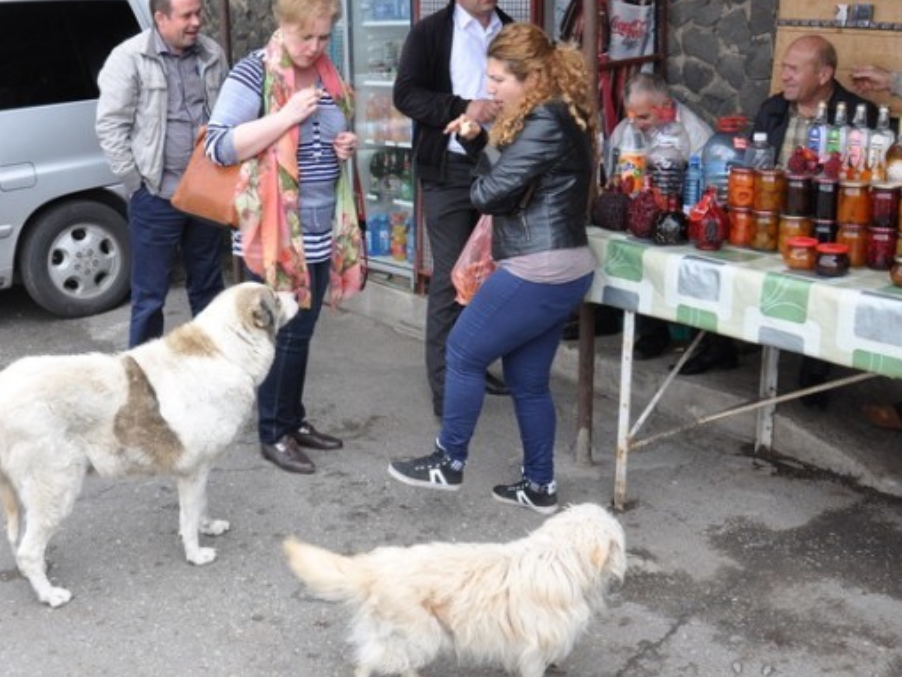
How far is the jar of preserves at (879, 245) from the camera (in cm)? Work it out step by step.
Edge pixels: (881, 226), (881, 270)
Physical size: about 14.6 cm
Apparent size = 270 - 226 = 44 px
Focal length: about 1110 px
Depth = focal length * physical size / apparent size = 1110 * 14.6 / 44 = 368.3 cm
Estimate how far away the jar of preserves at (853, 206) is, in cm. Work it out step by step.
Edge pixels: (853, 181), (853, 225)
Physical size: about 14.6 cm
Apparent size = 225 - 181 = 44 px
Depth = focal length * physical size / apparent size = 1110 * 14.6 / 44 = 368.3 cm
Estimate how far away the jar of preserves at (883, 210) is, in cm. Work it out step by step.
Edge pixels: (885, 185), (885, 228)
Physical size: about 14.3 cm
Apparent size = 228 - 185 = 43 px
Depth = focal length * physical size / apparent size = 1110 * 14.3 / 43 = 369.1 cm
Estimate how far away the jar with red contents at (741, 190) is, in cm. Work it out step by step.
Edge pixels: (742, 166), (740, 208)
Physical size: about 15.2 cm
Apparent size = sqrt((742 - 740)^2 + (208 - 166)^2) = 42 px
Depth = focal length * physical size / apparent size = 1110 * 15.2 / 42 = 401.7 cm
